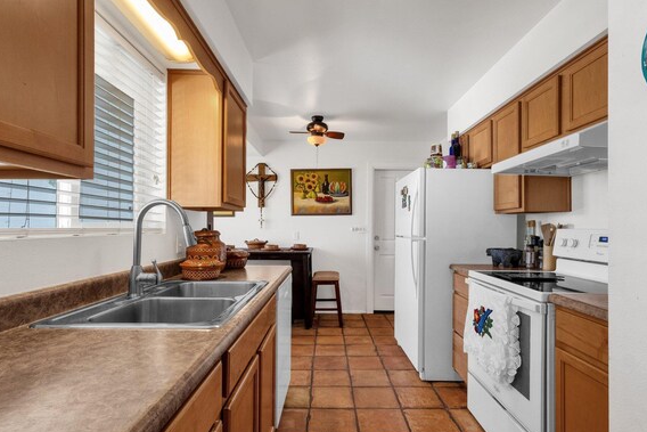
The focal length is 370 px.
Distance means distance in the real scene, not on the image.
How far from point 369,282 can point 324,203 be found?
1214 millimetres

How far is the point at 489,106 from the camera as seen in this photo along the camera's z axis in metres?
2.90

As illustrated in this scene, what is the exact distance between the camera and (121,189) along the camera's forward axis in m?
1.68

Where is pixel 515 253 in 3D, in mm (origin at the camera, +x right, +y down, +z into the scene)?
(1309, 258, 2493)

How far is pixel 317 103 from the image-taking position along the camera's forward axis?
3.56 metres

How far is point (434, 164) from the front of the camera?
3.18 meters

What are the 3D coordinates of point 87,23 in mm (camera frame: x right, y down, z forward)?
(-537, -437, 838)

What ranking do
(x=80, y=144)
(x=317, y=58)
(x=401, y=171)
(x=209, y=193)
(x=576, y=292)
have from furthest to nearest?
(x=401, y=171) > (x=317, y=58) > (x=209, y=193) > (x=576, y=292) > (x=80, y=144)

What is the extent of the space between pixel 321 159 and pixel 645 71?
4127mm

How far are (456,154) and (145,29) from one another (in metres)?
2.64

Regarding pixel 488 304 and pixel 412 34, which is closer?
pixel 488 304

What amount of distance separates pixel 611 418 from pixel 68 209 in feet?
6.02

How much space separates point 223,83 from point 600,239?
219 centimetres

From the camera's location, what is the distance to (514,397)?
5.70 feet

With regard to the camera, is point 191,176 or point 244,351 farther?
point 191,176

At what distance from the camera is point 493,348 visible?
1.84 meters

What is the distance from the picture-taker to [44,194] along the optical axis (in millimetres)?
1198

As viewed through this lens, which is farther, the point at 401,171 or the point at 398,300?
the point at 401,171

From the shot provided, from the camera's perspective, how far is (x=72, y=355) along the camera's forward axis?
31.0 inches

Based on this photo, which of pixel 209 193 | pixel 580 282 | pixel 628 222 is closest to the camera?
pixel 628 222

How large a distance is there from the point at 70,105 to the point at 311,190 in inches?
164

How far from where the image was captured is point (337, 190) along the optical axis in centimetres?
491

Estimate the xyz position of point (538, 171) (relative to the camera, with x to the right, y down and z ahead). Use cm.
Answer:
(126, -26, 216)
